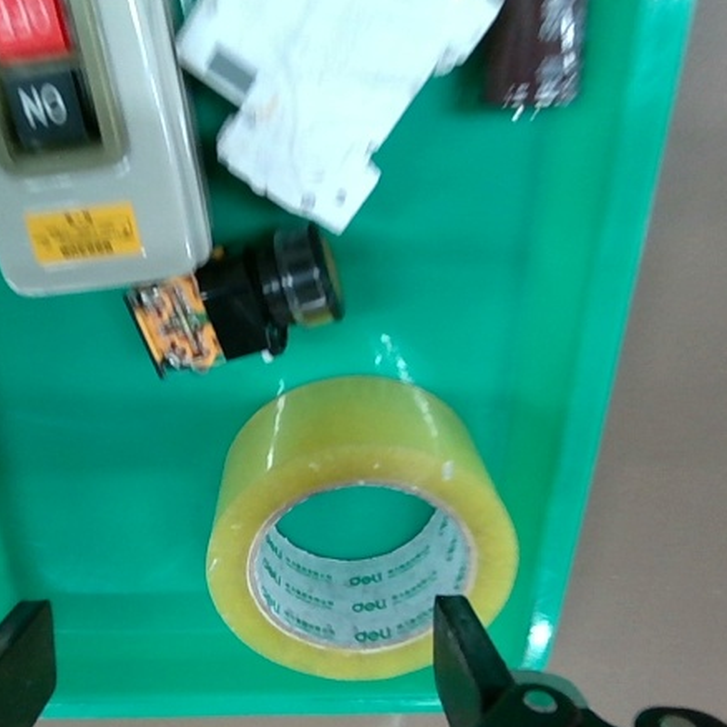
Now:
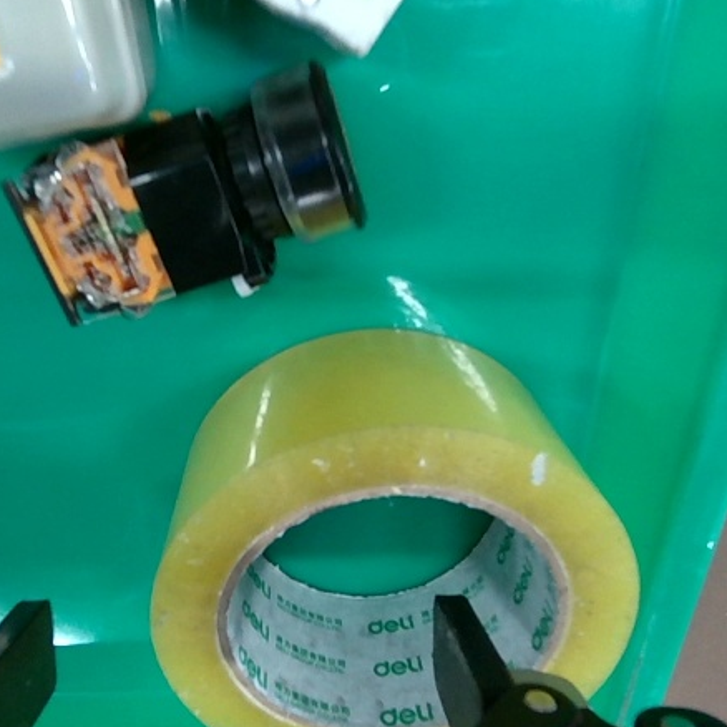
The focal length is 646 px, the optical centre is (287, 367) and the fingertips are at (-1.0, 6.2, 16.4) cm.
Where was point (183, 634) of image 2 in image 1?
[226, 574]
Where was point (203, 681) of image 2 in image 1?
[238, 607]
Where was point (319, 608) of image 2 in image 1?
[315, 567]
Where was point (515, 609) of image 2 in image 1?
[446, 565]
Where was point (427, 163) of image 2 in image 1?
[386, 272]
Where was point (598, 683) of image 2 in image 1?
[497, 611]
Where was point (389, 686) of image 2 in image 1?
[362, 617]
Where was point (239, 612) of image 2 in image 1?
[261, 565]
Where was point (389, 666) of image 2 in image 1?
[363, 605]
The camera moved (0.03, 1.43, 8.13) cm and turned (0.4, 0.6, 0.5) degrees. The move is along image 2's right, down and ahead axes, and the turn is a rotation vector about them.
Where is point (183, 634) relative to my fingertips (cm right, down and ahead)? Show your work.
In image 1: (226, 574)
Lens distortion: small
Without the rotation = (226, 574) rotated by (-0.4, -0.6, -0.5) degrees = (221, 580)
Parallax in y = 580 - 634 = -54 px
Pixels from centre = 580 - 367 = 213 px
Depth = (focal length · move down - pixels from centre · move ahead) / parallax = (646 · 1.43 - 213 · 8.13) / (-54) = (923.78 - 1731.69) / (-54) = -807.91 / (-54) = 15.0 cm
Right of the camera = (x - centre x) · depth / focal length = (183 - 287) · 15.0 / 646 = -2.4 cm
Down from the camera = (y - centre y) · depth / focal length = (634 - 367) · 15.0 / 646 = 6.2 cm
From the fingertips = (right, down, depth) - fingertips = (-2.4, 6.2, 15.0) - (-1.0, 6.2, 16.4) = (-1.4, 0.0, -1.4) cm
Is that point where the fingertips would close? yes
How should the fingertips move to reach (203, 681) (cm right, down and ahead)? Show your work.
In image 1: (238, 607)
Lens distortion: small
Without the rotation = (238, 607) rotated by (-0.4, -0.6, -0.5) degrees = (233, 613)
Parallax in y = 613 - 681 = -68 px
Pixels from centre = 613 - 367 = 246 px
Depth = (focal length · move down - pixels from centre · move ahead) / parallax = (646 · 1.43 - 246 · 8.13) / (-68) = (923.78 - 1999.98) / (-68) = -1076.2 / (-68) = 15.8 cm
Right of the camera = (x - centre x) · depth / focal length = (203 - 287) · 15.8 / 646 = -2.1 cm
Down from the camera = (y - centre y) · depth / focal length = (681 - 367) · 15.8 / 646 = 7.7 cm
From the fingertips = (right, down, depth) - fingertips = (-2.1, 7.7, 15.8) - (-1.0, 6.2, 16.4) = (-1.1, 1.5, -0.6) cm
Is that point where the fingertips would close? maybe
